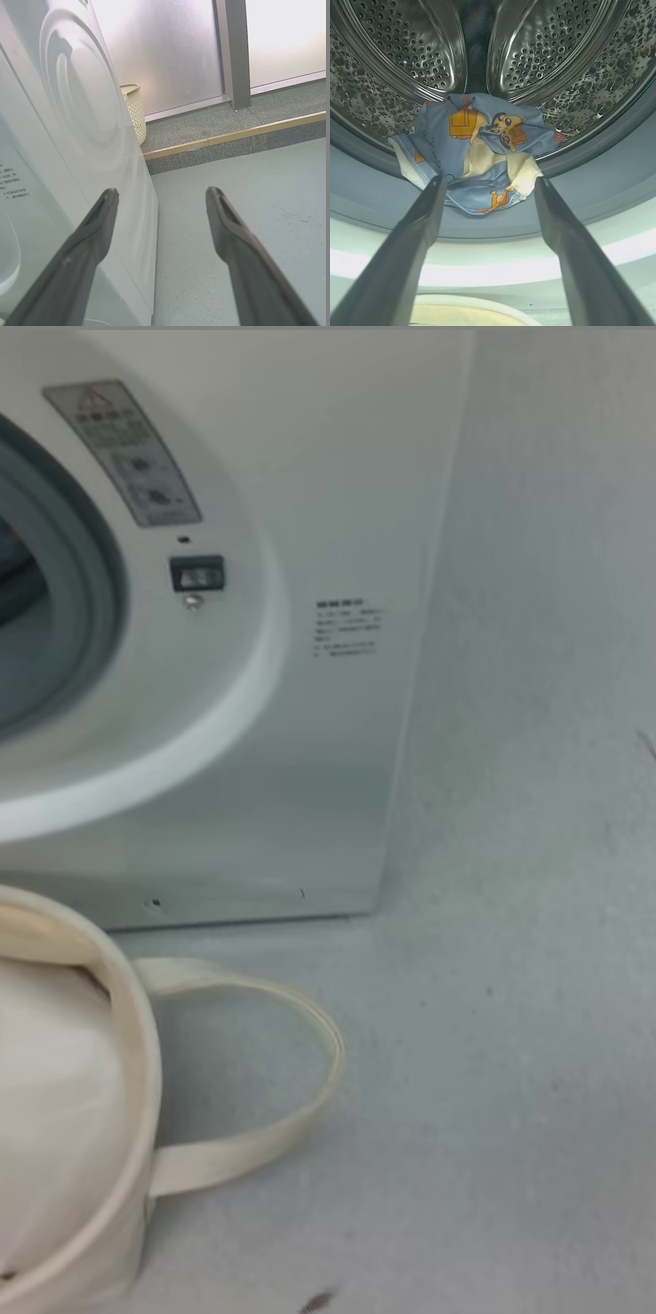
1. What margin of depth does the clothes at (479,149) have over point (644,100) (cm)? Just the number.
5.0
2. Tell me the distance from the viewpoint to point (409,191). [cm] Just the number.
23.2
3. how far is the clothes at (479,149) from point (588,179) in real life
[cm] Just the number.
11.1
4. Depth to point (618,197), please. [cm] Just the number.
18.0
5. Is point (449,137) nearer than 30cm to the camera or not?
Yes
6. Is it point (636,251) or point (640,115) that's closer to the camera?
point (640,115)
